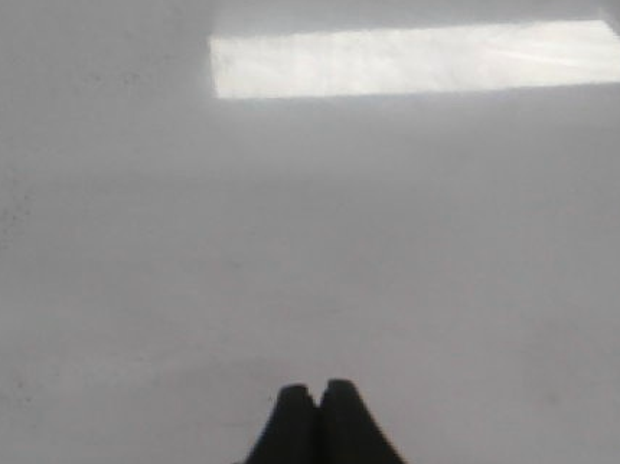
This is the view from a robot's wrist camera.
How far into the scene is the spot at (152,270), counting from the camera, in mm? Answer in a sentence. The camera depth at the spot at (152,270) is 158 millimeters.
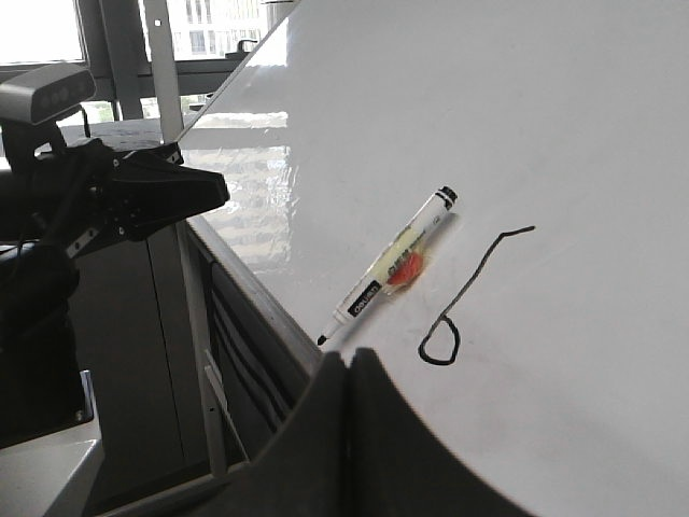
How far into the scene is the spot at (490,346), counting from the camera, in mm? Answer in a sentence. The camera depth at the spot at (490,346) is 298 millimeters.
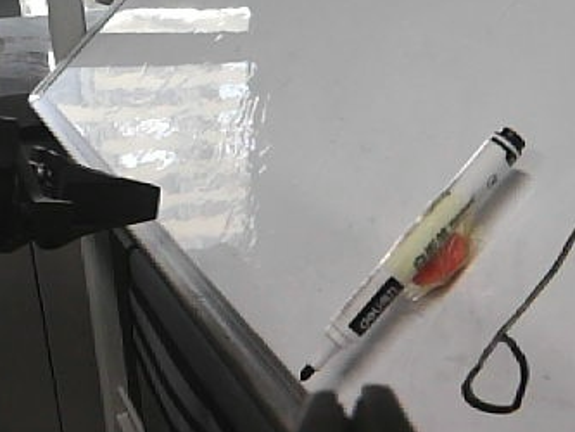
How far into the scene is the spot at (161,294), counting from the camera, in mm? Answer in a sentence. The camera depth at the spot at (161,294) is 551 millimeters.
